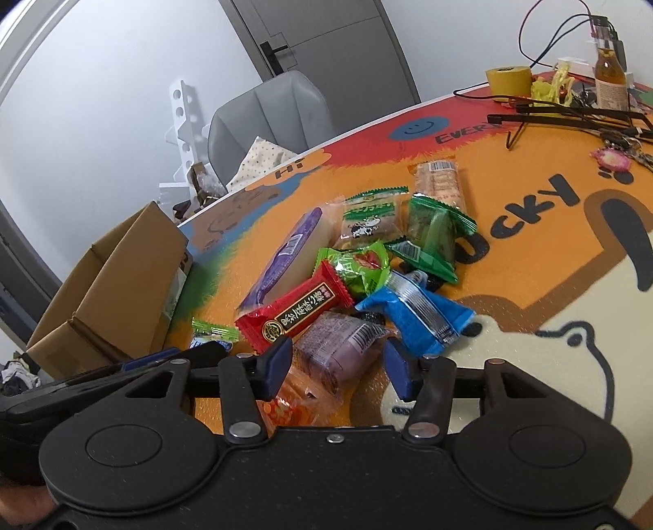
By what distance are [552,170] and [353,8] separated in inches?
74.62

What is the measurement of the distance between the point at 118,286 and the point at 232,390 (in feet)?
0.759

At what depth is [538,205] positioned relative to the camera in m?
0.200

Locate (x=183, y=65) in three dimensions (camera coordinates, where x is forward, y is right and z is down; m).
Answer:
(1.399, -0.941, -1.259)

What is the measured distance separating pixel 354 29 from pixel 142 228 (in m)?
1.879

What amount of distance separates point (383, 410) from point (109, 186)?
240.5 cm

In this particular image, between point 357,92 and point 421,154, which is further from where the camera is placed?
point 357,92

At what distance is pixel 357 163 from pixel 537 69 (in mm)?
774

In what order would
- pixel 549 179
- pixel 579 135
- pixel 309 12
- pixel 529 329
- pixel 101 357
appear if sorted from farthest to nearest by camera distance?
pixel 309 12 → pixel 579 135 → pixel 549 179 → pixel 101 357 → pixel 529 329

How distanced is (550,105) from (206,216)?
22.54 inches

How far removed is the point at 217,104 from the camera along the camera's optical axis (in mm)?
1613

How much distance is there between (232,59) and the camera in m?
1.460

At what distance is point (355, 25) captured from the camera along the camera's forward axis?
1.438 meters

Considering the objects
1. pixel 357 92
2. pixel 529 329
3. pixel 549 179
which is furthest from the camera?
pixel 357 92

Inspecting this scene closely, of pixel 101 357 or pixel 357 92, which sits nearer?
pixel 101 357

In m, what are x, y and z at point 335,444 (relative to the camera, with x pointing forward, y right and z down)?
(0.054, 0.000, 0.035)

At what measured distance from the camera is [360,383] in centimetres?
16.2

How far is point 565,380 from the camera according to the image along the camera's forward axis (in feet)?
0.363

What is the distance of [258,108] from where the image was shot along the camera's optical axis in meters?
0.984

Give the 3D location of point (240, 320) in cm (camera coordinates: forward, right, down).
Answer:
(17.5, -5.7, 3.1)

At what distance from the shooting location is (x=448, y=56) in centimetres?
111.6

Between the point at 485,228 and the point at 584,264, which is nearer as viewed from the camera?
the point at 584,264

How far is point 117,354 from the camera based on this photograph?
0.662 feet
